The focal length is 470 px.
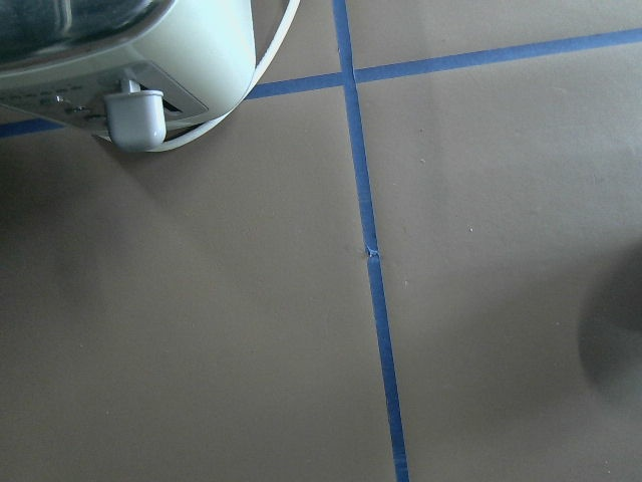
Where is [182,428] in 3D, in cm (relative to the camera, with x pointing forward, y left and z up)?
(36.8, 11.0, -14.5)

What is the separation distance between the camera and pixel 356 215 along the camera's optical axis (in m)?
0.356

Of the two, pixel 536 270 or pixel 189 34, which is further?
pixel 536 270

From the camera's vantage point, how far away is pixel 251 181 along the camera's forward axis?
356 mm

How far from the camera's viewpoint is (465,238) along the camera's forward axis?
0.355 m

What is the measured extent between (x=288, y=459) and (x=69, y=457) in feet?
0.573

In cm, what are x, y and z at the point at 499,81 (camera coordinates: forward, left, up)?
(34.8, -13.2, 12.1)

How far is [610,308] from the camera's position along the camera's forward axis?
356 millimetres

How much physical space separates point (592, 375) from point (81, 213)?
0.413 m

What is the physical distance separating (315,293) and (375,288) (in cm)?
4.6

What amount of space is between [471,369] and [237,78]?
27.0 centimetres

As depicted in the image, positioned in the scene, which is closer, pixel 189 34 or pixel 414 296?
pixel 189 34

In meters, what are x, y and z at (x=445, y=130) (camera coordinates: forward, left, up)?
(0.351, -0.093, 0.085)

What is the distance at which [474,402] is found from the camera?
1.188ft

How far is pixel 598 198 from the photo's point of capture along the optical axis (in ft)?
1.152

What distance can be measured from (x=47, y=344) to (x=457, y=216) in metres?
0.334

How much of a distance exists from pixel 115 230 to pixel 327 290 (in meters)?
0.170

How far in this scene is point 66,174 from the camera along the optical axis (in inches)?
14.11

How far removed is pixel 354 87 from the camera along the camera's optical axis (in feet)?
1.150

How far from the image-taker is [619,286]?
13.96 inches
